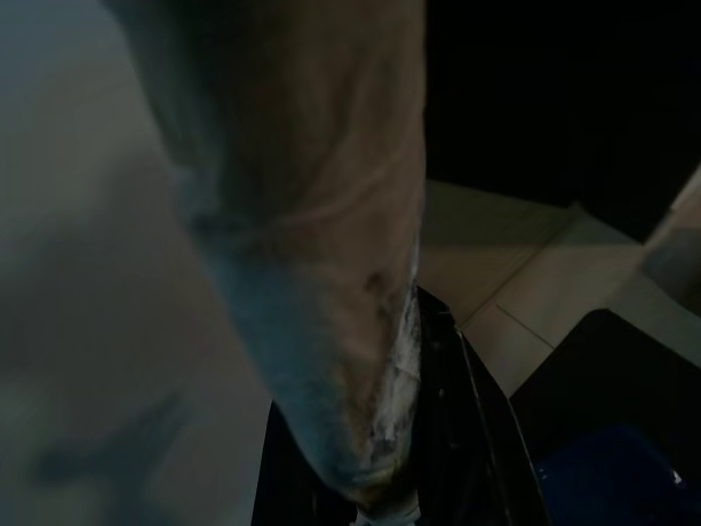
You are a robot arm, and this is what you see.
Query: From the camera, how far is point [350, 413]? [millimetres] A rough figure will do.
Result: 65 millimeters
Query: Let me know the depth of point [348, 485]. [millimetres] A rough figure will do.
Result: 66 millimeters
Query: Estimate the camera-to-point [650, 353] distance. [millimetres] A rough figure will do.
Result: 830 millimeters
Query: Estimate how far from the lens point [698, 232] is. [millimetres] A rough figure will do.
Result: 930 millimeters
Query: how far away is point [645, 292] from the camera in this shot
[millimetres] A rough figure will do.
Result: 882 millimeters
